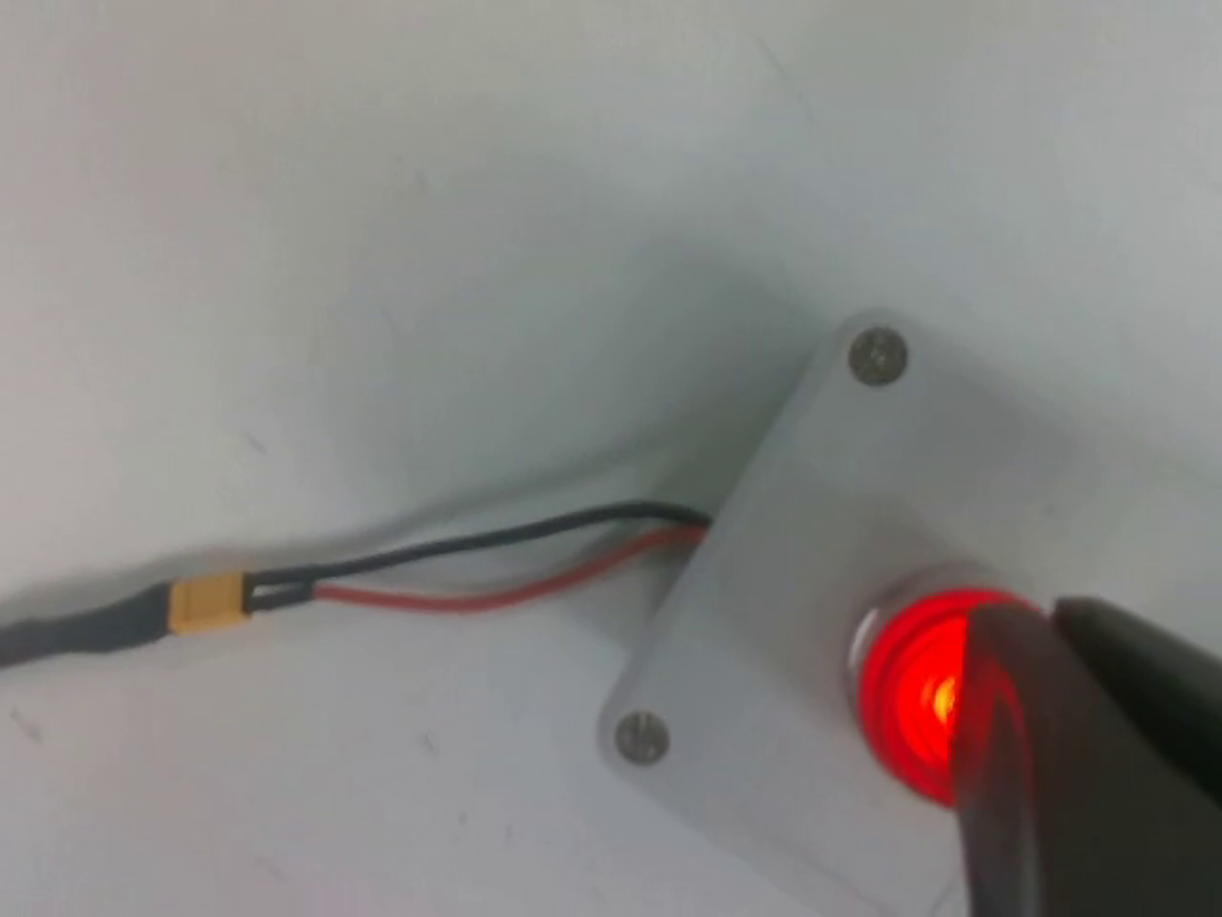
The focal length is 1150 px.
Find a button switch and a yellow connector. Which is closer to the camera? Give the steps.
Button switch: at (915, 696), depth ≈ 13.6 cm
Yellow connector: at (209, 602), depth ≈ 23.4 cm
Comparison: 13.6 < 23.4
Closer: button switch
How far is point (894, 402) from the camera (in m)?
0.152
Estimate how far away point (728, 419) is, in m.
0.223
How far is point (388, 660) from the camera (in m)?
0.236
